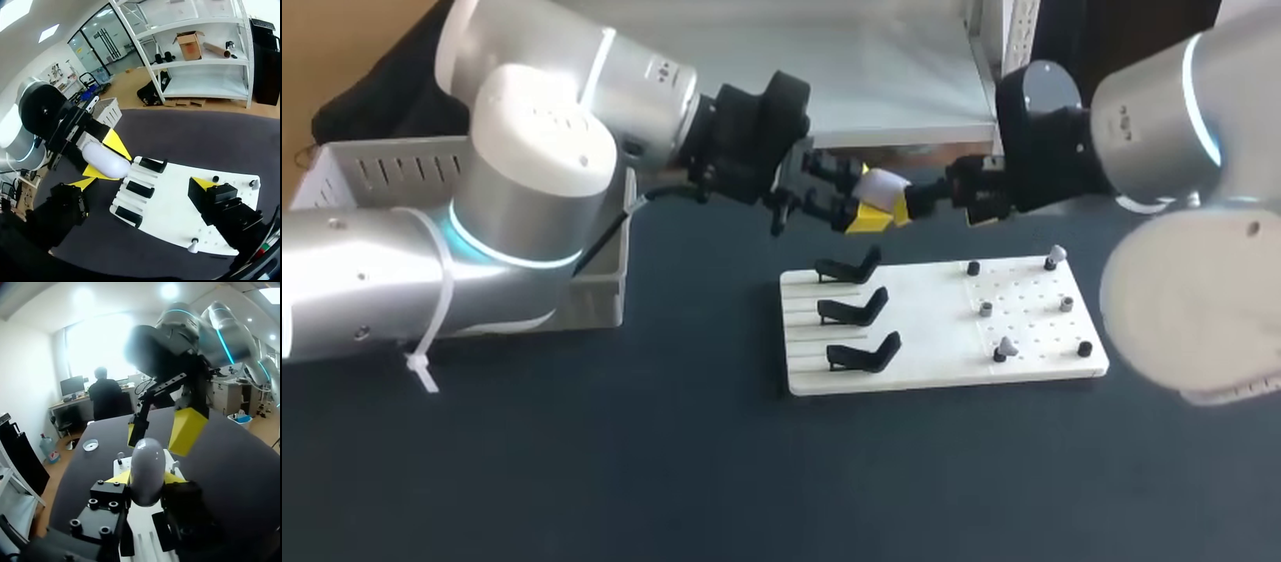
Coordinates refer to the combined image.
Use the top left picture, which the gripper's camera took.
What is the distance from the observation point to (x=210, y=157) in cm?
23.1

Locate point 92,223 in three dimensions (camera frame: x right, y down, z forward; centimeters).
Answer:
(-12.5, 21.7, 24.9)

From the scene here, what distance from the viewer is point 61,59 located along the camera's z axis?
2825 millimetres

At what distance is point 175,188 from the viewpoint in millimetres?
224

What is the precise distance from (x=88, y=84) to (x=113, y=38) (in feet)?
5.016

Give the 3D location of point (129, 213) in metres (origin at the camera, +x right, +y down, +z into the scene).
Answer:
(-0.023, 0.143, 0.210)

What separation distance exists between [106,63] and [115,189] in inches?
160.44

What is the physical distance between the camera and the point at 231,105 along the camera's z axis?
111.0cm

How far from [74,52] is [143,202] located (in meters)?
4.886

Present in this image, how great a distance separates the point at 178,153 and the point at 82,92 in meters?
4.060

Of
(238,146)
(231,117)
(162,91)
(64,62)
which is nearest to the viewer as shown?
(238,146)

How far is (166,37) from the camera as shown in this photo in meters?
1.138

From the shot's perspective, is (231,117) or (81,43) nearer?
(231,117)

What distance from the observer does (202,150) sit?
0.249 meters

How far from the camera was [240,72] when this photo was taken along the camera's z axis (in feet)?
3.442

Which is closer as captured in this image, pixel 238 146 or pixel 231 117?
pixel 238 146

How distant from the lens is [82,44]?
109.08 inches

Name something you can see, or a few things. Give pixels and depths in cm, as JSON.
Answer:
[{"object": "white board", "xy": [172, 218], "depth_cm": 18.9}, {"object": "case", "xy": [106, 164], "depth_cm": 11.6}]
